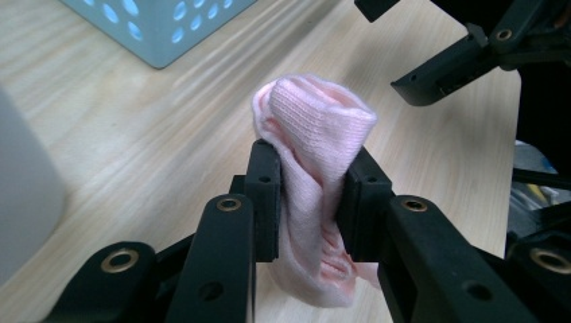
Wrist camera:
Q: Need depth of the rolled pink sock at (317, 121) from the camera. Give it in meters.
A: 0.085m.
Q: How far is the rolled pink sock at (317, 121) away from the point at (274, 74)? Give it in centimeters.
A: 12.3cm.
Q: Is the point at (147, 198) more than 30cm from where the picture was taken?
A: No.
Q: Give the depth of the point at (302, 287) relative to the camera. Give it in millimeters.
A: 98mm.
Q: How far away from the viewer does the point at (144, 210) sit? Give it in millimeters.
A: 135mm.
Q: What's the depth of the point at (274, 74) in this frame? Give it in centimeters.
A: 19.7cm.
